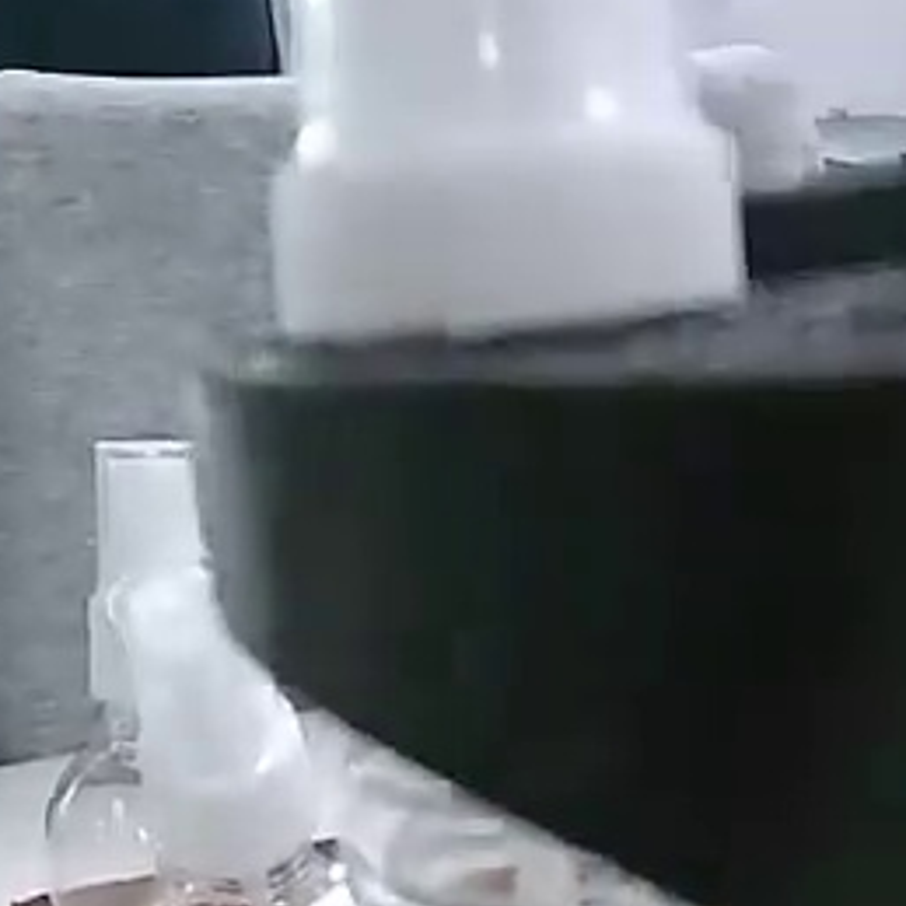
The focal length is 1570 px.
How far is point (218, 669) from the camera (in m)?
0.212
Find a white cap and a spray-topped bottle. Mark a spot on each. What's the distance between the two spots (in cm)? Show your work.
White cap: pixel (508, 162), depth: about 7.3 cm
Spray-topped bottle: pixel (229, 799), depth: about 21.9 cm
Gap in the image plane: about 5.2 cm
Depth gap = 21.9 - 7.3 = 14.6 cm
Straight-line distance = sqrt(gap in the image plane^2 + depth gap^2) = sqrt(5.2^2 + 14.6^2) = 15.5 cm
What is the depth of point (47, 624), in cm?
50.4
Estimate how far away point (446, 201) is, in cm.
7.3
